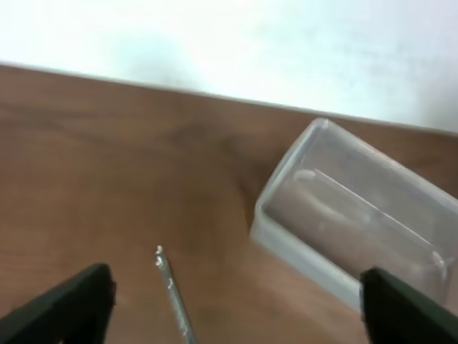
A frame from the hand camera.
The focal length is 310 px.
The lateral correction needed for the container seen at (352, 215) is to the right.
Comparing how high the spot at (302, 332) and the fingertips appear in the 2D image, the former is lower.
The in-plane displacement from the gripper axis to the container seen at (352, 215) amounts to 17.7 centimeters right and 20.1 centimeters down.
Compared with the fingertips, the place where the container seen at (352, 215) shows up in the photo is higher.
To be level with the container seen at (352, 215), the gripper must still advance 33.5 centimeters.
